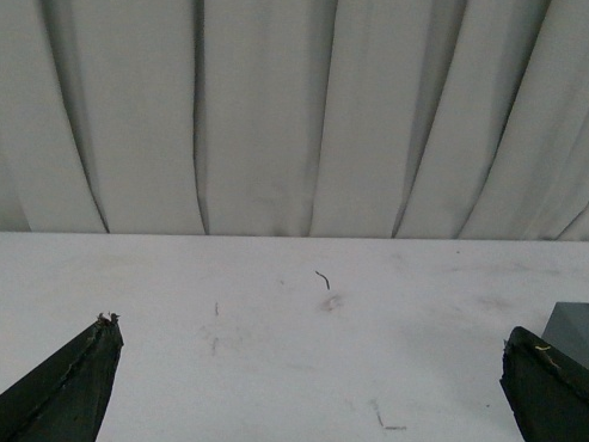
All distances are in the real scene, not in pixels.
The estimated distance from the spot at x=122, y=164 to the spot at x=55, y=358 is 48.3 cm.
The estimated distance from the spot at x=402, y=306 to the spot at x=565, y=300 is 19.0 cm.
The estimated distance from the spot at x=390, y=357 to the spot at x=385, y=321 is 4.9 cm.
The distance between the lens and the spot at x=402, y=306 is 51.9 cm.
